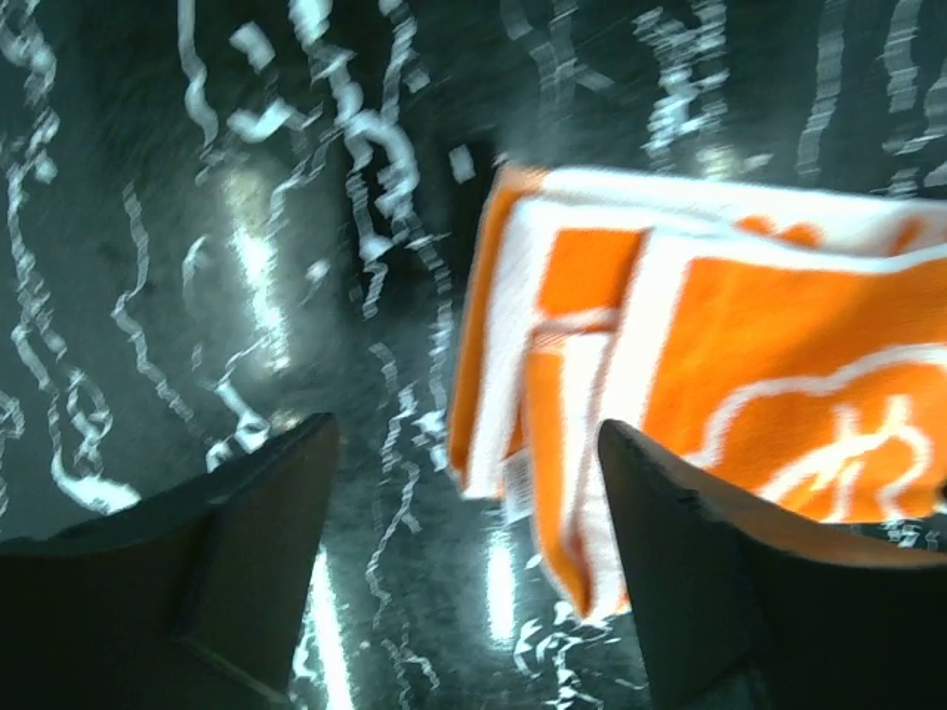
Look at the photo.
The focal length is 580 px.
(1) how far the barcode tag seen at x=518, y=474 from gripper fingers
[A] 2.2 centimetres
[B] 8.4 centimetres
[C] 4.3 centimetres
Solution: B
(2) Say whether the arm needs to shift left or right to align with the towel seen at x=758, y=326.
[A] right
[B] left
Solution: A
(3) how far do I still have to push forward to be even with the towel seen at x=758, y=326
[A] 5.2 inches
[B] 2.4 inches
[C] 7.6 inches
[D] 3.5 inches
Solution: B
